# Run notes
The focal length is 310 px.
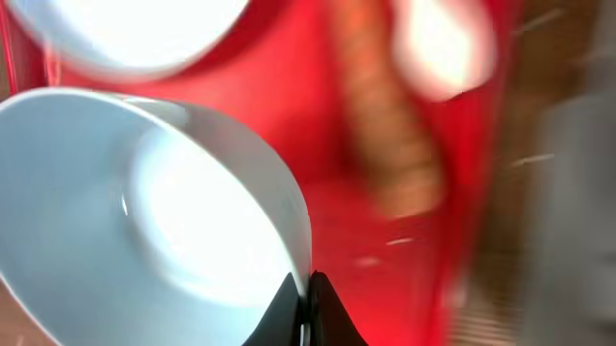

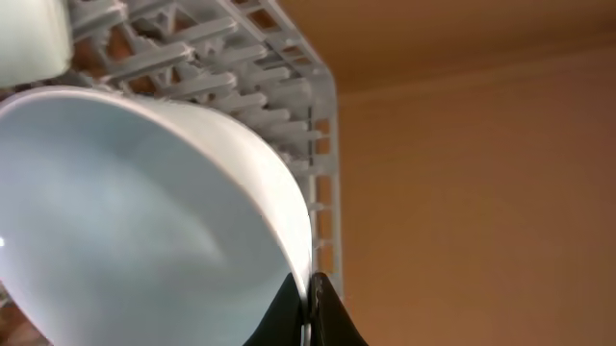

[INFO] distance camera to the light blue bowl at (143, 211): 13.0 cm
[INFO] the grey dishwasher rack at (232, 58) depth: 36.3 cm
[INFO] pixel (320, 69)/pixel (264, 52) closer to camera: Pixel (264, 52)
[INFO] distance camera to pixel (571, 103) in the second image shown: 52.1 cm
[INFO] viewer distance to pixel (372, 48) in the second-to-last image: 17.5 cm
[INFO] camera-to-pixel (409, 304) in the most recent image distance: 54.7 cm
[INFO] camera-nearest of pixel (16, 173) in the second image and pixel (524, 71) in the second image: Pixel (16, 173) in the second image
